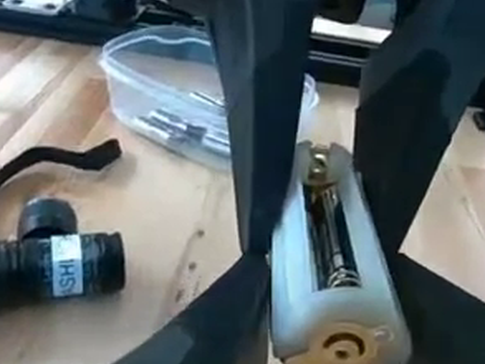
camera-to-point 368,48 minus camera-to-point 265,30? A rough figure will do.
Answer: It's 40 cm farther away.
Is point 250,134 nearer to the point the photo was taken from than the battery holder seen at 330,279?
Answer: No
Which is the closer of the two, point 406,108 or point 472,356?
Answer: Point 472,356 is closer to the camera.
I want to know how far point 412,199 is from the camera. A rough figure will do.
Answer: About 12 cm from the camera.
Depth to point 293,295, please. A rough figure will do.
Answer: 9 cm or so.
how far is the battery holder seen at 330,279 from point 368,48 in real life
A rough figure will do.
Answer: I'd say 46 cm.
Estimate the true distance between point 265,30 and point 293,295. A rough figure will do.
Answer: It comes to 6 cm.
